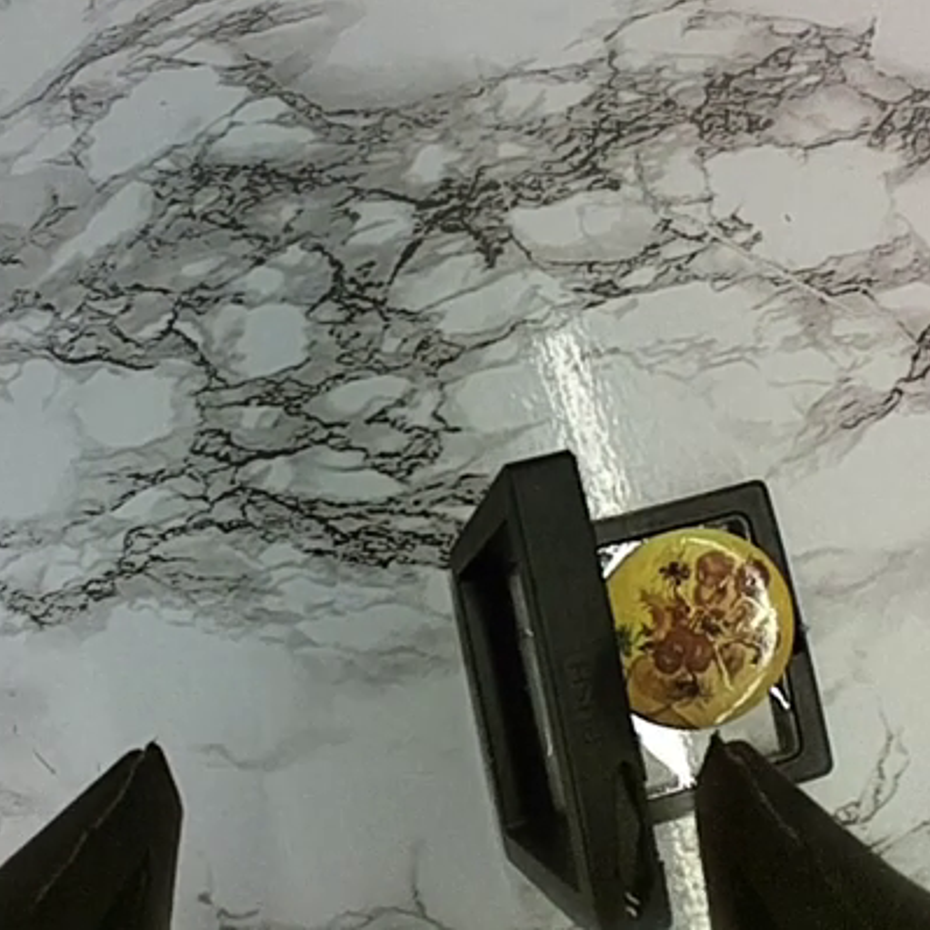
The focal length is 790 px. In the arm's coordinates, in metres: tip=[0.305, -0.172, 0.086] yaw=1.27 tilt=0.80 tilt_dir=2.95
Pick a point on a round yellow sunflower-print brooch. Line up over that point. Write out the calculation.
Round yellow sunflower-print brooch: at (702, 604)
Where the gripper would land: (476, 744)
Offset right in the picture: about 0.049 m
Offset up in the picture: about 0.028 m
Picture right, in the arm's axes = (cos(yaw), sin(yaw)) = (cos(1.27), sin(1.27)) = (0.296, 0.955)
Picture up, in the arm's axes = (-sin(yaw), cos(yaw)) = (-0.955, 0.296)
Move = offset right * picture right + offset up * picture up = 0.049 * (0.296, 0.955) + 0.028 * (-0.955, 0.296) = (-0.012, 0.055) m
Goal = tip + move = (0.305, -0.172) + (-0.012, 0.055) = (0.293, -0.117) m
Length of the move = sqrt((-0.012)^2 + 0.055^2) = 0.056 m
Lined up before moving (within 0.02 m)? 0.056 >= 0.02, so no
